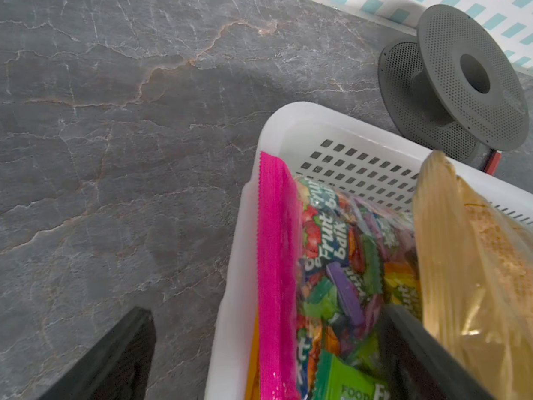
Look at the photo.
Prompt: What's the approach-axis offset to the basket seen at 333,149 from the fingertips?
Response: The basket: 12.7 centimetres.

Prompt: Fingertips to the grey perforated spool seen at 496,109: how far?
Response: 40.7 centimetres, roughly.

Prompt: sideways and vertical correction to aim the gripper at the basket?
Response: The offset is 5.2 centimetres to the right and 0.2 centimetres up.

